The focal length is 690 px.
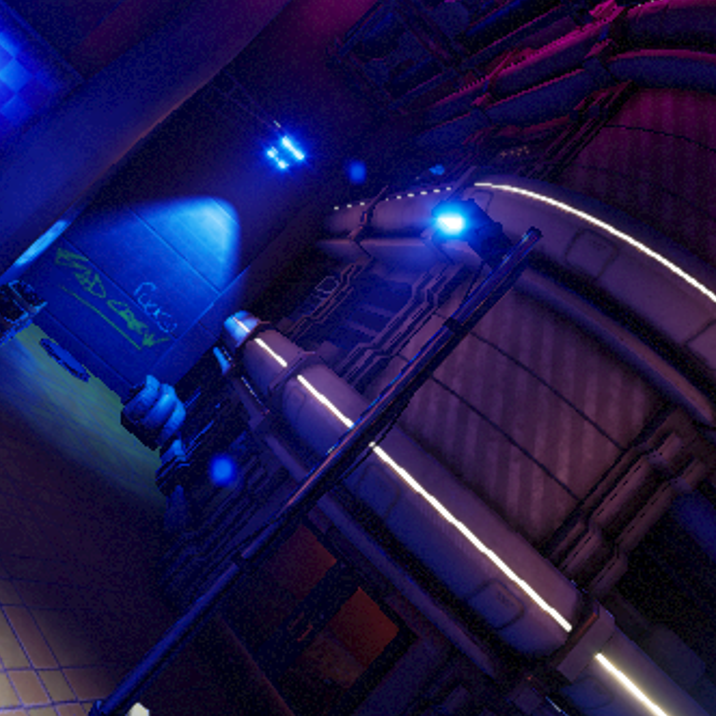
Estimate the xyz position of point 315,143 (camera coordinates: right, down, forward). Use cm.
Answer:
(-141, -698, 2173)

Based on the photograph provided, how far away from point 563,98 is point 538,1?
233 centimetres

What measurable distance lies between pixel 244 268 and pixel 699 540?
14508 mm

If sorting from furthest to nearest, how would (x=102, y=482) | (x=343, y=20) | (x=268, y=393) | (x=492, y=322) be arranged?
(x=343, y=20) > (x=102, y=482) > (x=268, y=393) > (x=492, y=322)

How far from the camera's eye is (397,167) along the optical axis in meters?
22.6

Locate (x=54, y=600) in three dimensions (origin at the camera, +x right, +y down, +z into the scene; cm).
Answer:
(-392, 308, 885)

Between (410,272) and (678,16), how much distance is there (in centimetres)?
681

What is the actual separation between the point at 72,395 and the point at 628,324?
13105 mm

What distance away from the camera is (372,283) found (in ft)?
55.9

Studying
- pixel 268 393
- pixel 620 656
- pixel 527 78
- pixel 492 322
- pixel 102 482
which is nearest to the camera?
pixel 620 656

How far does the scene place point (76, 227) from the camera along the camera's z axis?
65.6ft

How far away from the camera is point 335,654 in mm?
10996

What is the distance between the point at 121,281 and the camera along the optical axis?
20.7 metres

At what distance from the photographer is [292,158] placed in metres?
21.6

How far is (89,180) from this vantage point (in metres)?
13.5

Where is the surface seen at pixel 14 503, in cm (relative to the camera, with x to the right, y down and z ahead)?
(-511, 213, 1002)

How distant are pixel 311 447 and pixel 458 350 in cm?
289

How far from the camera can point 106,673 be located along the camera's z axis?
852 centimetres

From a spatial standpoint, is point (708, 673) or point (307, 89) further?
point (307, 89)

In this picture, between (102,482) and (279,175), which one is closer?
(102,482)

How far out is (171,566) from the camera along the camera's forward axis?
39.6 ft

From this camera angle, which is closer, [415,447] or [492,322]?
[415,447]

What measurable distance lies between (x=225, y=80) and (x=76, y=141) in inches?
340
